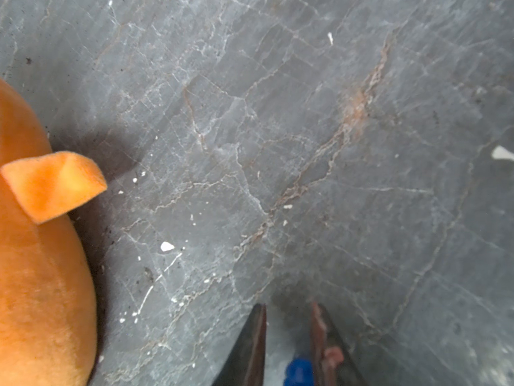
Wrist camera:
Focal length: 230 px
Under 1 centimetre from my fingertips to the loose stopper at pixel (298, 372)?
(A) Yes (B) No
(B)

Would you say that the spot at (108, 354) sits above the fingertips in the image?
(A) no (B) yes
(A)

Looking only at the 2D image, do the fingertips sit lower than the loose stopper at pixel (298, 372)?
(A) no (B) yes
(A)

